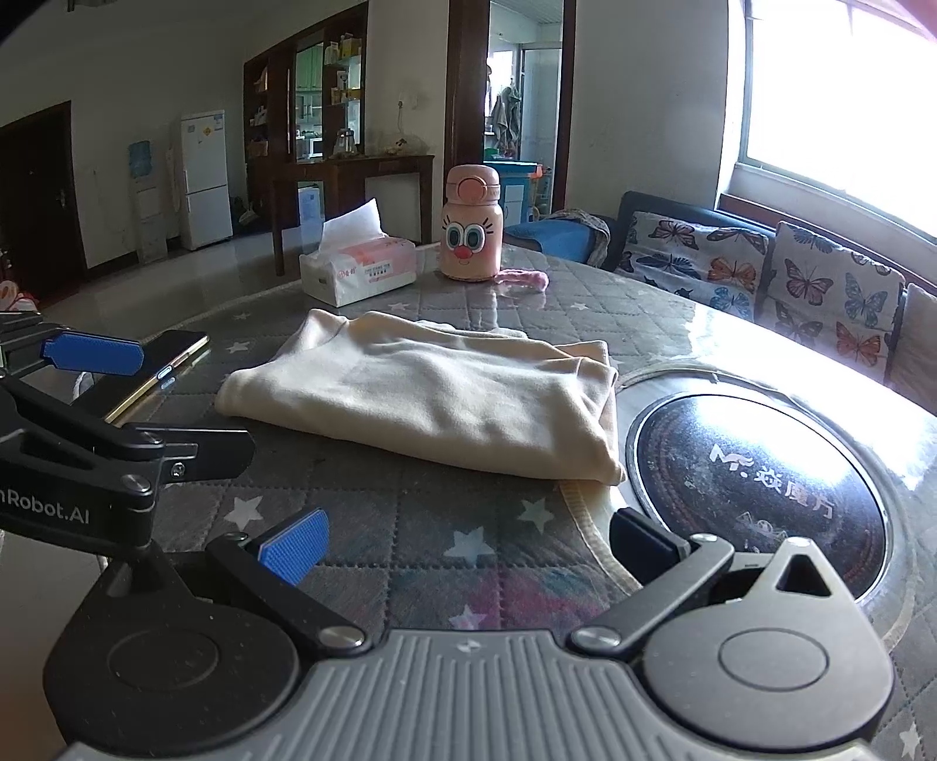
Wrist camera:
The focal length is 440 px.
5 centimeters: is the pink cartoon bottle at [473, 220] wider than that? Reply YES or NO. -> YES
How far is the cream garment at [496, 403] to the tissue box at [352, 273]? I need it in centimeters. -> 28.1 centimeters
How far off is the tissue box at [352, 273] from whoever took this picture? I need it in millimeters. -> 470 millimeters
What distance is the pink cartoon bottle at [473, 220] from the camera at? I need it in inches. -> 20.2 inches
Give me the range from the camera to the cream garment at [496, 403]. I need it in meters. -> 0.285 meters
